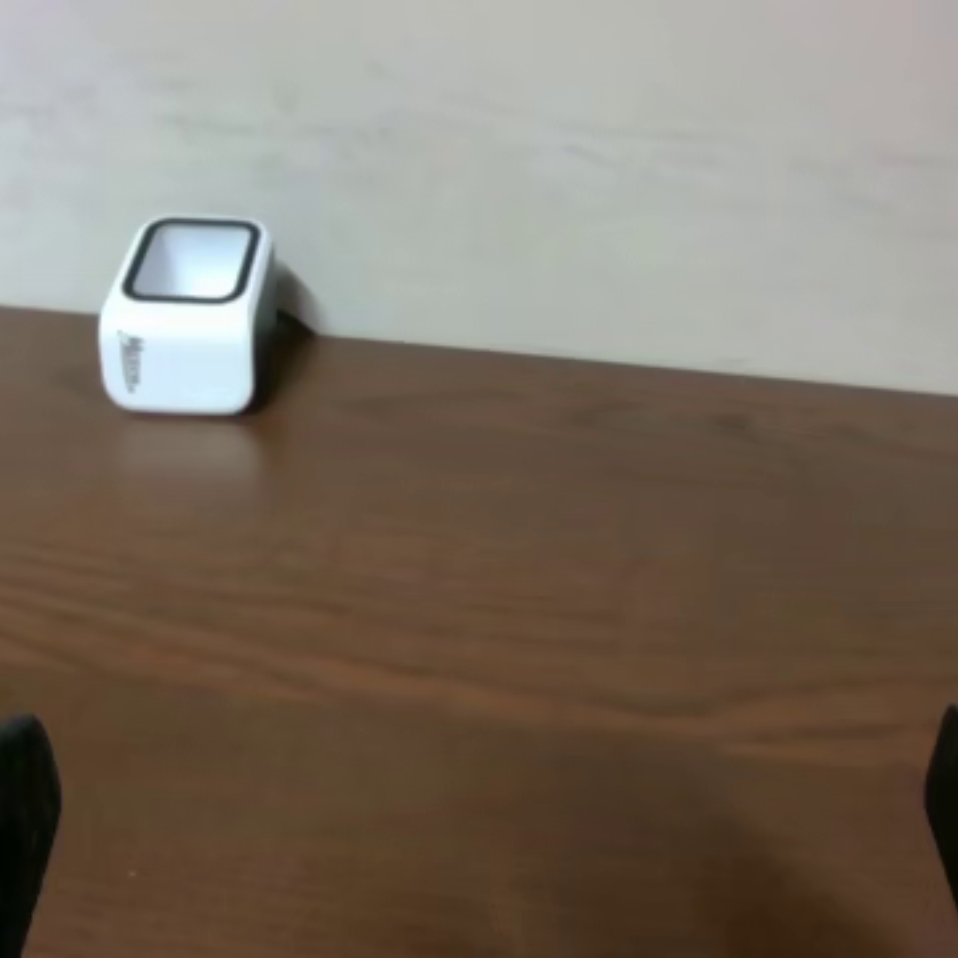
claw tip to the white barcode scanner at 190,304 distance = 44.5 cm
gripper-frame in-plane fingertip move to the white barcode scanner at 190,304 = 16.8 cm to the left / 4.3 cm down
